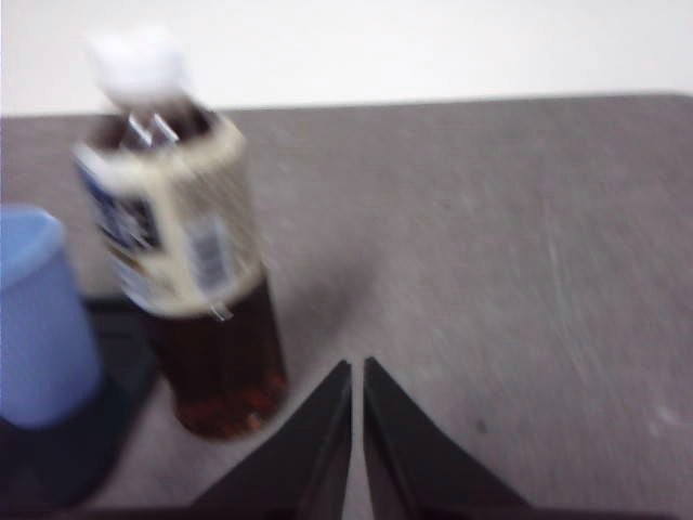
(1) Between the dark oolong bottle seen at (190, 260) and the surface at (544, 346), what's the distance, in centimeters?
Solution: Just about 23.0 centimeters.
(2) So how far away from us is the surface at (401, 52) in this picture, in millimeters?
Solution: 646 millimeters from the camera.
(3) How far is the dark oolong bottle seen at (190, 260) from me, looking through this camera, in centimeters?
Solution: Depth: 19.6 centimeters.
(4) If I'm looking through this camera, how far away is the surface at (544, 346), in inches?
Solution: Somewhere near 12.4 inches.
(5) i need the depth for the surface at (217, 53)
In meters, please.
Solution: Around 0.659 meters.
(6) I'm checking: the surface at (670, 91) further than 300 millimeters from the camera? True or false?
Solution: True
